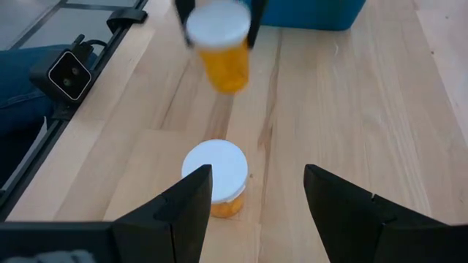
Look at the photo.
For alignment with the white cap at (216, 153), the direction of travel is left.
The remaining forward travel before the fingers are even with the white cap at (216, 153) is 5 centimeters.
